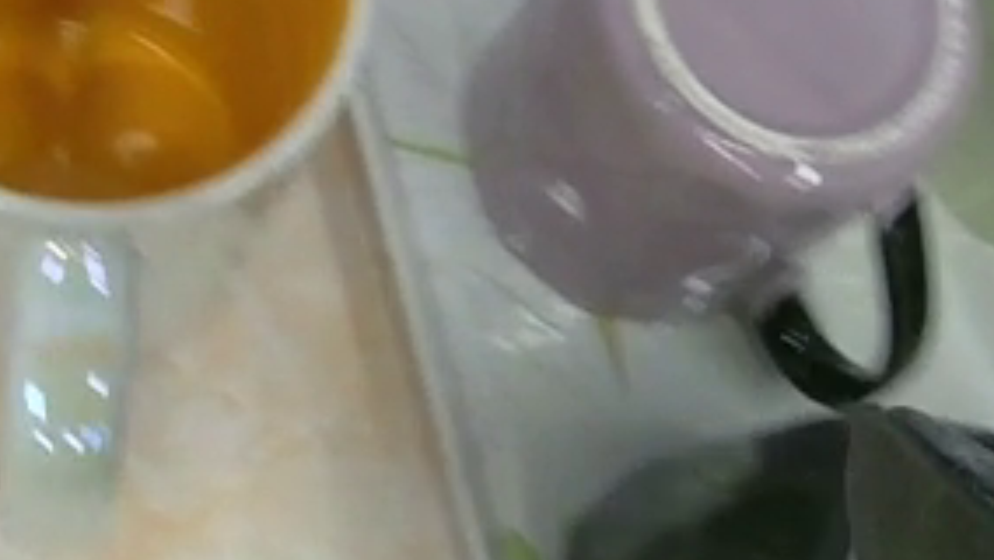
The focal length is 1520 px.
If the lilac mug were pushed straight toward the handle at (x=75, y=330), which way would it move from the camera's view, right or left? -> Left
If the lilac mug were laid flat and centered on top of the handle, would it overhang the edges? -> Yes
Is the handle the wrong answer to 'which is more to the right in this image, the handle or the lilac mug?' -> Yes
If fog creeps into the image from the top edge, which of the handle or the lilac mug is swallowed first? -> The lilac mug
